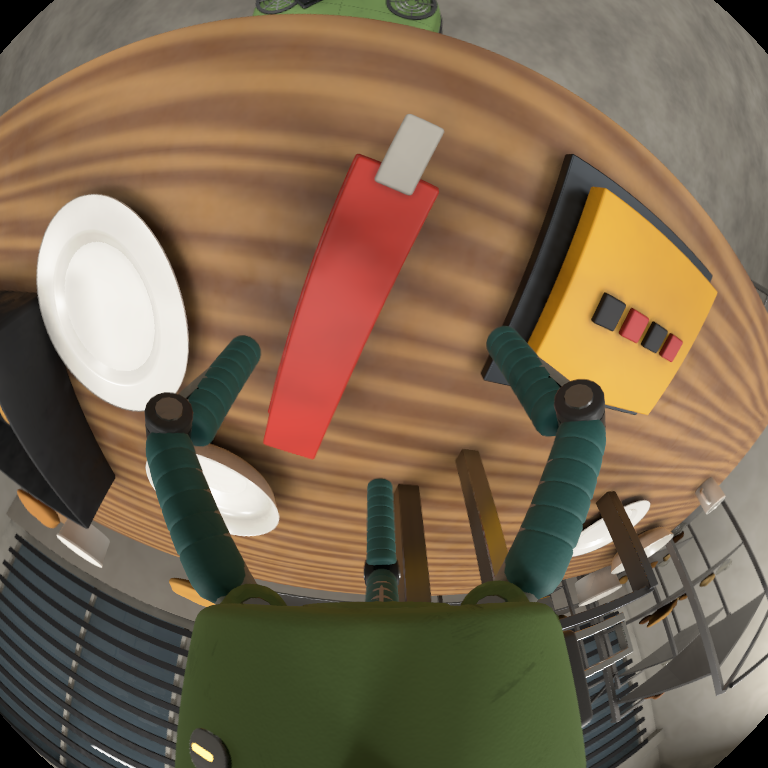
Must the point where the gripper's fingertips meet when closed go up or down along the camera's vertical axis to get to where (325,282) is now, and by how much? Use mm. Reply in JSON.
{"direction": "up", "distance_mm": 62}

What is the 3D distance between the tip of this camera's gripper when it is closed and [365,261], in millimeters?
74

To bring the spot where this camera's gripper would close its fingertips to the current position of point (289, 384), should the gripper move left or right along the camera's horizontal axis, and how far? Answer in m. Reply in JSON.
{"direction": "left", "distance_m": 0.058}

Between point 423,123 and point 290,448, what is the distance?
231 mm

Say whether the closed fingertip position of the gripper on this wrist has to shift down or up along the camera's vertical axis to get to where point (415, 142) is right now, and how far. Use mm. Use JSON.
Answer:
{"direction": "up", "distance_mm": 120}

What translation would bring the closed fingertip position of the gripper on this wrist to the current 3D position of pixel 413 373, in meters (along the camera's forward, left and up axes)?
(0.163, -0.032, 0.018)

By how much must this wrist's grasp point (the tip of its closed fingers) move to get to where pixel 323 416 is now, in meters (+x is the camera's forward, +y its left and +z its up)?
(0.080, 0.039, -0.015)

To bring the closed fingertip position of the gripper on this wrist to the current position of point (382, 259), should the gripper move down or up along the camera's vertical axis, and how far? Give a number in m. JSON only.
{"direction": "up", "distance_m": 0.072}

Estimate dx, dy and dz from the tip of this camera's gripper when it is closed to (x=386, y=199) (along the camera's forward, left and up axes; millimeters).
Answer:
(1, -5, 98)

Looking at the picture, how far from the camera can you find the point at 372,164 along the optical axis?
0.392ft

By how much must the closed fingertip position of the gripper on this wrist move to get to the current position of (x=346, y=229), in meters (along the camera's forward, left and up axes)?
(0.009, 0.015, 0.085)

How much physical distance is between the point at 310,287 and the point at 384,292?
4.0cm

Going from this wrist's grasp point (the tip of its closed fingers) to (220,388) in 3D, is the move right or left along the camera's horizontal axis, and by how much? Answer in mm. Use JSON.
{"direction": "left", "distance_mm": 45}

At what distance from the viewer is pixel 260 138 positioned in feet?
0.539

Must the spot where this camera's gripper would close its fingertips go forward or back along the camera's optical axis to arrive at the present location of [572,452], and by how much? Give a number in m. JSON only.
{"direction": "back", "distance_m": 0.071}

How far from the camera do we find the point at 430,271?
235mm

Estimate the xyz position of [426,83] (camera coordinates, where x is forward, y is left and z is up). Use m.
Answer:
(0.144, -0.031, 0.219)

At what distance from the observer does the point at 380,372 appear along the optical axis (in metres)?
0.291

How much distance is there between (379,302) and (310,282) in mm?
39

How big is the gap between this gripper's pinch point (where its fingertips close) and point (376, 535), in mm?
63
